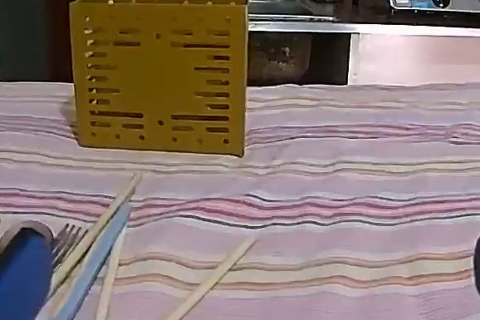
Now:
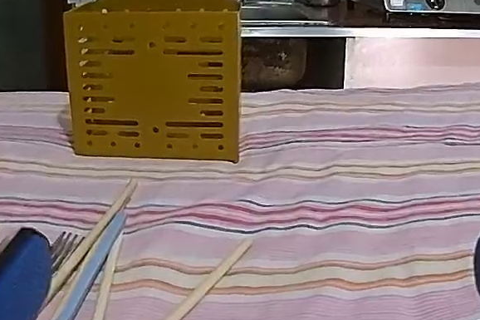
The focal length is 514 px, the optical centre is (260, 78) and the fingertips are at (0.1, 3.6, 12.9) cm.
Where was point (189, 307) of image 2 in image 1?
[194, 303]
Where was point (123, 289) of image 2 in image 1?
[127, 283]
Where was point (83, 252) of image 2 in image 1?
[86, 245]
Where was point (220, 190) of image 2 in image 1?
[225, 185]
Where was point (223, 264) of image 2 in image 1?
[228, 259]
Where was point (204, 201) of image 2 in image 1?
[209, 195]
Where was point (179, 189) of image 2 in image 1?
[184, 183]
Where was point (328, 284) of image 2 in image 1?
[333, 281]
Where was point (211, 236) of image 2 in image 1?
[216, 231]
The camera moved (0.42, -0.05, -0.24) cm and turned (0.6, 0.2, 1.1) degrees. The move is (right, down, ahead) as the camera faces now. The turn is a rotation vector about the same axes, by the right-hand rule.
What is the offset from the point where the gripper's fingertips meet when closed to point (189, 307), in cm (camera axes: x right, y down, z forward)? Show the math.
In image 1: (194, 303)
Lens distortion: too large to triangulate
Depth ≈ 24.7 cm
Right of the camera ≈ -3.7 cm
Down from the camera ≈ 11.9 cm
Offset = (right, down, depth) − fingertips = (-3.7, 11.9, 24.7) − (0.1, 3.6, 12.9) = (-3.8, 8.3, 11.8) cm
If I closed now, would that point be between the fingertips? no
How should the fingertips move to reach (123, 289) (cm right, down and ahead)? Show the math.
In image 1: (127, 283)
Lens distortion: too large to triangulate
Depth ≈ 25.9 cm
Right of the camera ≈ -7.6 cm
Down from the camera ≈ 11.6 cm
Offset = (right, down, depth) − fingertips = (-7.6, 11.6, 25.9) − (0.1, 3.6, 12.9) = (-7.7, 8.0, 13.0) cm
If I closed now, would that point be between the fingertips? no
